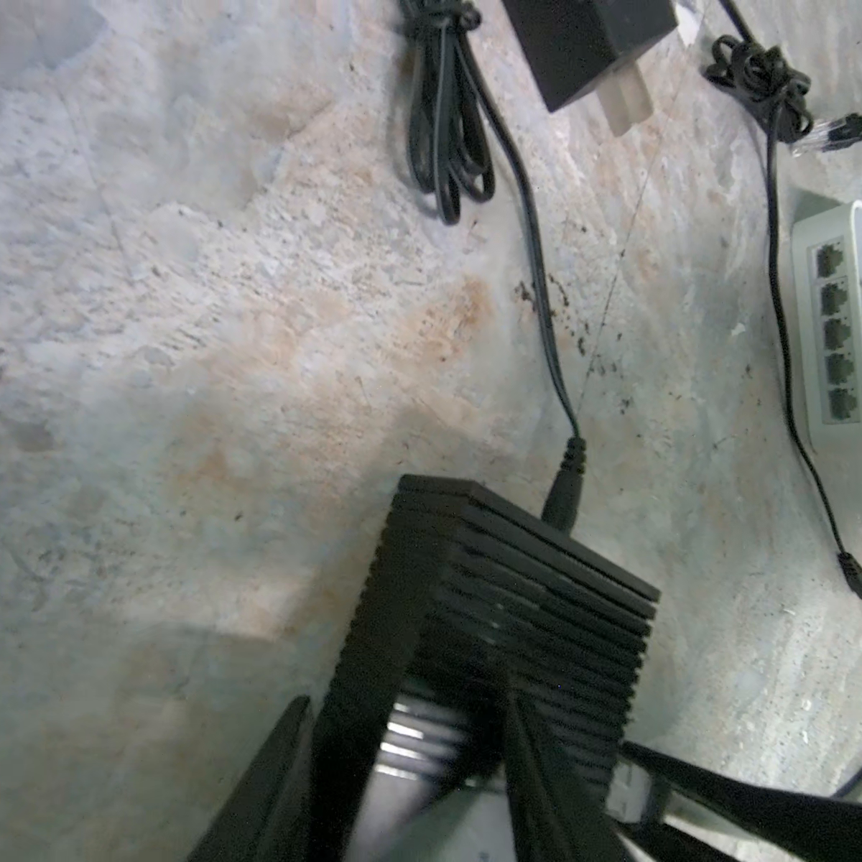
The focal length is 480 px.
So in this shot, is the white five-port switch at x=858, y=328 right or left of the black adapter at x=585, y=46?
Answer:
right
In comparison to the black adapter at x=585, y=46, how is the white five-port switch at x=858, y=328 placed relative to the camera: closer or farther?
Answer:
farther
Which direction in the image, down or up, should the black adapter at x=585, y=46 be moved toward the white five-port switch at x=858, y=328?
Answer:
down
